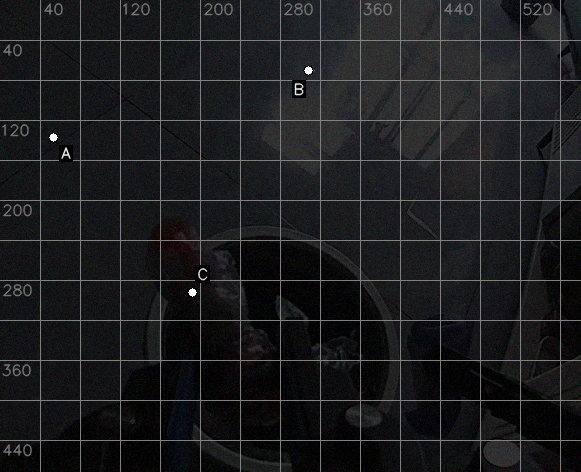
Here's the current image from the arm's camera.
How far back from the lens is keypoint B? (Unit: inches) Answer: 44.0in.
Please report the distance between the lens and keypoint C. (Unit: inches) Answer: 4.5in.
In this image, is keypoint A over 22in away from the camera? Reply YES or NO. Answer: YES.
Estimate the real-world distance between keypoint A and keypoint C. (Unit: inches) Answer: 31.1in.
